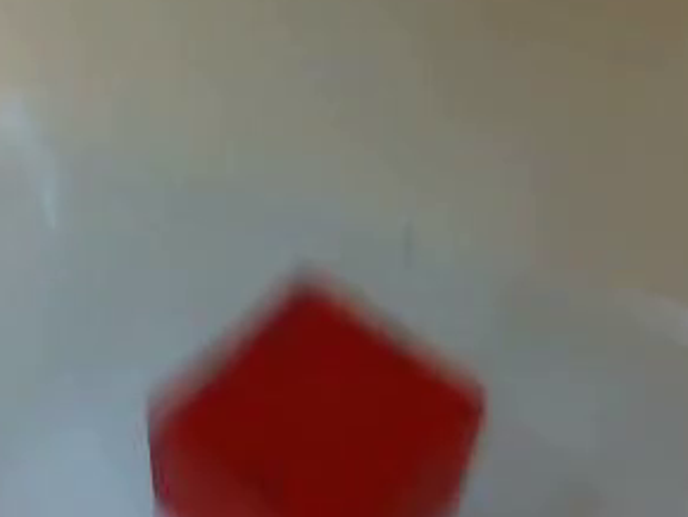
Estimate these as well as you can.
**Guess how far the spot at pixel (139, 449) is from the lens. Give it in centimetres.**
34 cm

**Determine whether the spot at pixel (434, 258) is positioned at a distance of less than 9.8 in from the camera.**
no

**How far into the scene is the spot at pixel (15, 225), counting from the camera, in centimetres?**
38 cm

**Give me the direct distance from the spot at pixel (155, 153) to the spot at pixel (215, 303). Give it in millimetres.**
49 mm

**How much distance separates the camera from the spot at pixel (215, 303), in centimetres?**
37 cm

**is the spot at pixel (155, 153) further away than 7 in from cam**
yes

